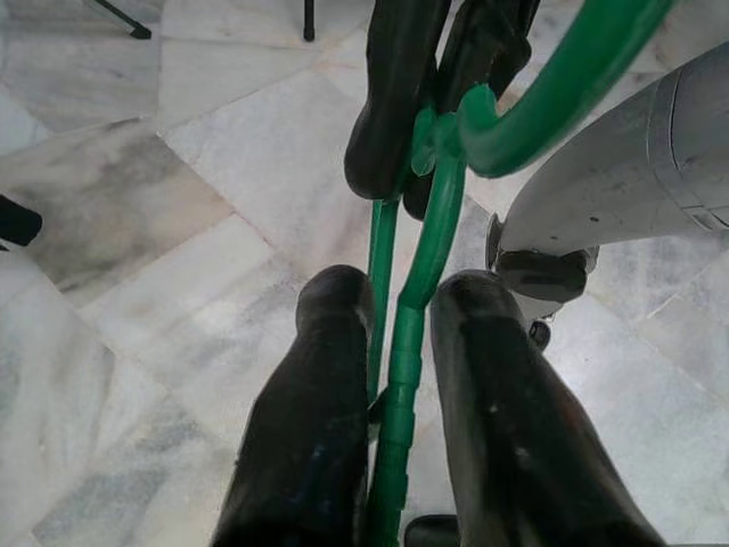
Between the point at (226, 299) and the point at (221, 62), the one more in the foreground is the point at (226, 299).
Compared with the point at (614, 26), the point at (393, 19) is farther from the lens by 0.04 m.
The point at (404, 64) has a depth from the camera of 0.11 m.
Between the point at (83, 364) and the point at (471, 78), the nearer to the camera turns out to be the point at (471, 78).
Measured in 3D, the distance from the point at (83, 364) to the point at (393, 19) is 0.80 m.
